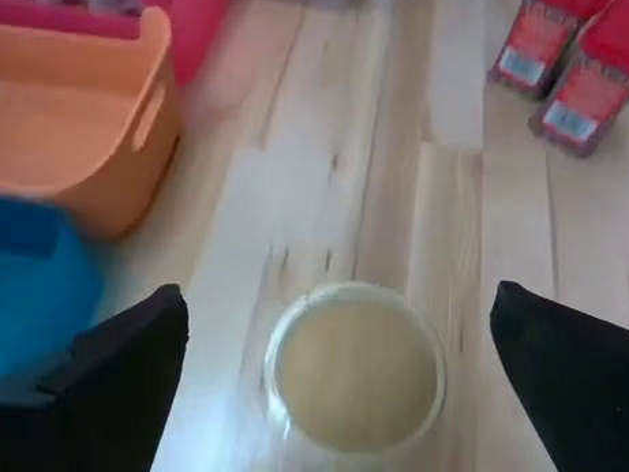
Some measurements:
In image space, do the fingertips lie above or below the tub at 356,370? The fingertips appear above the tub at 356,370 in the picture.
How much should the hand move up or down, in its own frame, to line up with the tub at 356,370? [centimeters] The gripper should go 3 centimeters down.
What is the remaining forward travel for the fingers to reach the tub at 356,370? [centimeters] Roughly 2 centimeters ahead of the tips.
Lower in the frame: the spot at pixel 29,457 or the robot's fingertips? The spot at pixel 29,457 is lower in the frame.
